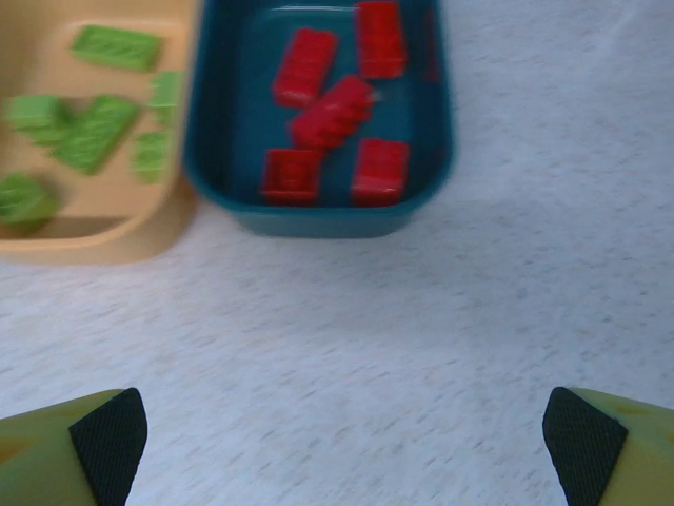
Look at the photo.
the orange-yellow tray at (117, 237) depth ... 22.9 cm.
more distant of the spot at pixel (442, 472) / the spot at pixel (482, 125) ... The spot at pixel (482, 125).
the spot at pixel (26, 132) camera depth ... 29.6 cm.
